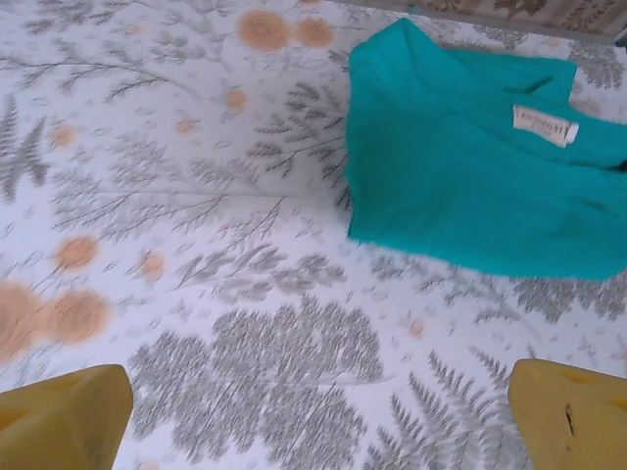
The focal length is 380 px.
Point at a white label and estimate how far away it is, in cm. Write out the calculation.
Pixel: (545, 124)
Edges: (513, 117), (575, 137)
Size in the image = sqrt((575 - 513)^2 + (137 - 117)^2) = 65 px
Real size: about 4.2 cm
Distance = focal length * real size / size in the image = 380 * 4.2 / 65 = 24.6 cm
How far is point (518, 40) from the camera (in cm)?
34.0
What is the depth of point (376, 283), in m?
0.258
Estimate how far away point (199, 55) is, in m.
0.283
